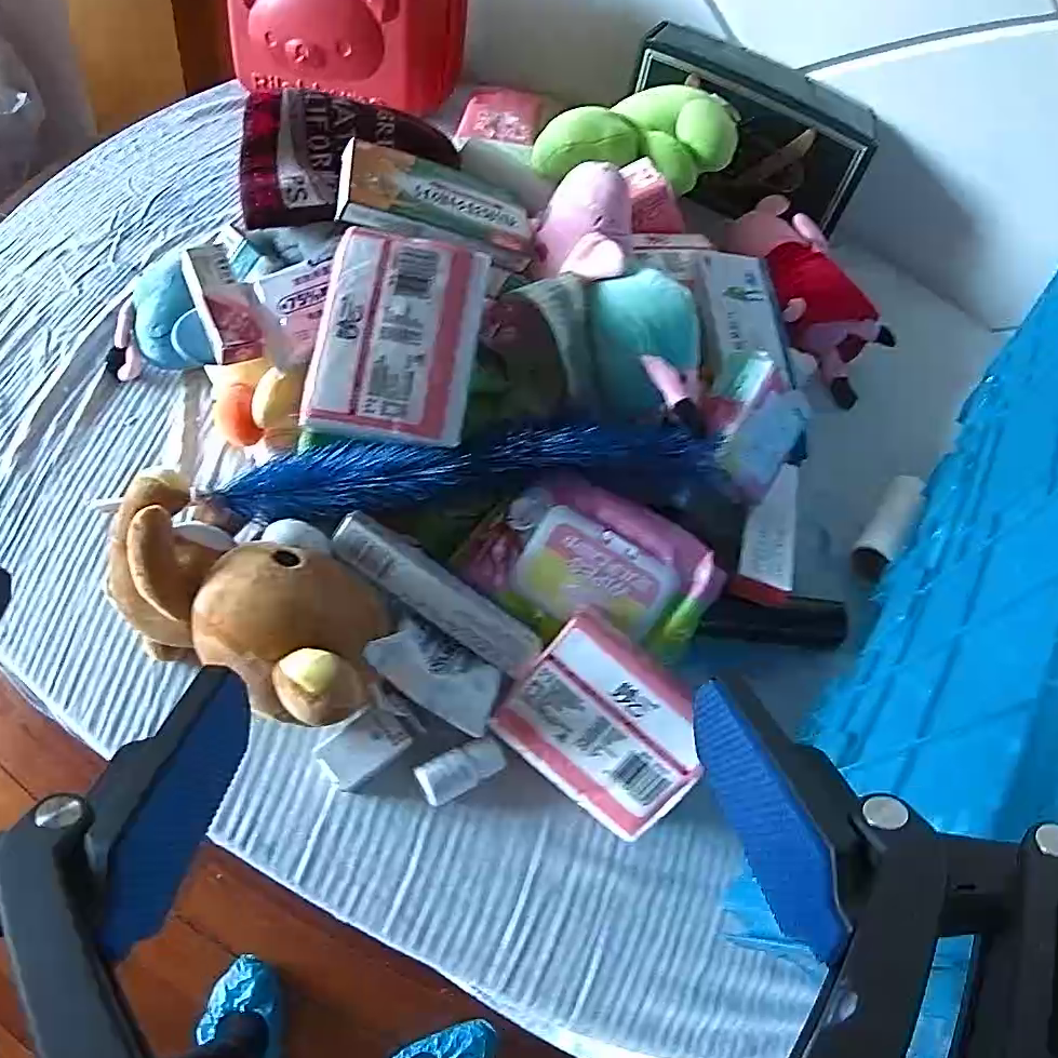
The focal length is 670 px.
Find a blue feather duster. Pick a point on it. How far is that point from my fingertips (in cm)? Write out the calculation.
Where the fingertips would meet: pixel (472, 683), depth ~ 12.9 cm
Blue feather duster: pixel (344, 477), depth ~ 37.6 cm
Ahead = object depth - fingertip depth = 37.6 - 12.9 = 24.7 cm
Right of the fingertips ~ -7.1 cm
Down from the fingertips ~ -5.0 cm
Total distance = sqrt(ahead**2 + right**2 + down**2) = sqrt(24.7**2 + (-7.1)**2 + (-5.0)**2) = 26.2 cm
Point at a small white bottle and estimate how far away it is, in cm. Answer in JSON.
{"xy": [457, 769], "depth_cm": 36.2}
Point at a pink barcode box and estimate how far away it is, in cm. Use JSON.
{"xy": [596, 715], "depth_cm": 34.6}
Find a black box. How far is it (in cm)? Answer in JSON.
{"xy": [776, 102], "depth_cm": 54.5}
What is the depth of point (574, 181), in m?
0.44
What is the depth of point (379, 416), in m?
0.35
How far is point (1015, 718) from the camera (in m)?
0.15
